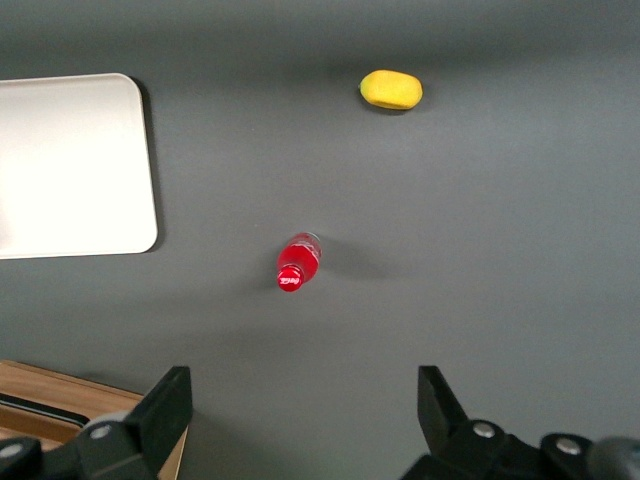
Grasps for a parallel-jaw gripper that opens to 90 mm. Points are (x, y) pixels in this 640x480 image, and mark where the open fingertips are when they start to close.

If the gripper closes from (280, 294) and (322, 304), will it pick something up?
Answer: No

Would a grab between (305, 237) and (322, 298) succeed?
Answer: No

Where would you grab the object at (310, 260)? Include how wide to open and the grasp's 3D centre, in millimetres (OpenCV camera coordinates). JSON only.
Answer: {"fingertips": [[280, 244], [296, 304]], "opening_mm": 73, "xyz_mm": [-41, 39, 444]}

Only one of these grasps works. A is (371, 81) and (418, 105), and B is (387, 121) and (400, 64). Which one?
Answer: B

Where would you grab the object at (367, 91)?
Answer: [[384, 115], [394, 68]]

